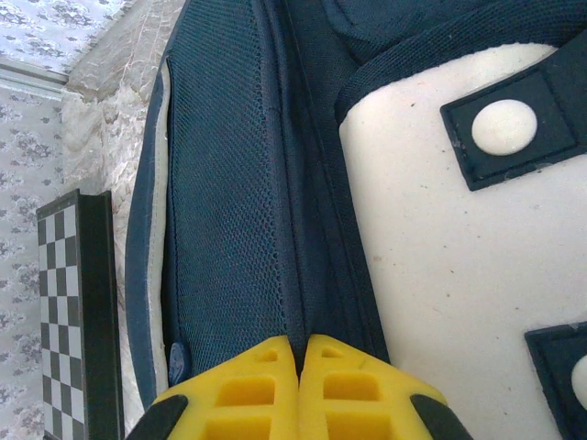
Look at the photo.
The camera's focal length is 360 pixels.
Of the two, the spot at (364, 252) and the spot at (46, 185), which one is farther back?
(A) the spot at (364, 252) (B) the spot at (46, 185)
(B)
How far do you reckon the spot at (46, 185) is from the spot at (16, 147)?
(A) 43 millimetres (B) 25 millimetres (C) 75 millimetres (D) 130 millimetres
(C)
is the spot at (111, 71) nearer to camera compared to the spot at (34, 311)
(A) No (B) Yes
(B)
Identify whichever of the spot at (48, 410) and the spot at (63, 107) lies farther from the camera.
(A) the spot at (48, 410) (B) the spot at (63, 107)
(B)
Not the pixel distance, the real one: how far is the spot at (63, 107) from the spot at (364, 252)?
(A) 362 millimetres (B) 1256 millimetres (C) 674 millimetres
(C)
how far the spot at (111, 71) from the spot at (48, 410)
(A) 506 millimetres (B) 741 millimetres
(A)
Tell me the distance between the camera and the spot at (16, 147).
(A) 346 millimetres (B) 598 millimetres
(B)
